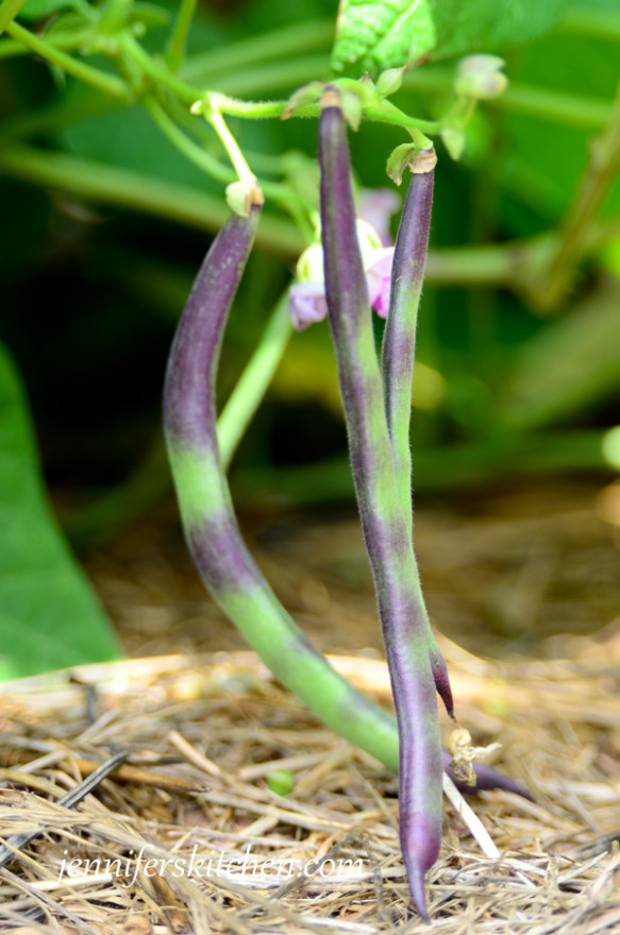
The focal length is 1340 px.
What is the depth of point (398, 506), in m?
0.208
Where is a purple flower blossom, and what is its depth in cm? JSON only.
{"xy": [373, 267], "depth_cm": 22.6}
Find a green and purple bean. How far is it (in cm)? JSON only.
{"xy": [374, 490], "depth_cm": 20.7}
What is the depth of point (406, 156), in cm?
21.5
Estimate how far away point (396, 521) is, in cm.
20.8
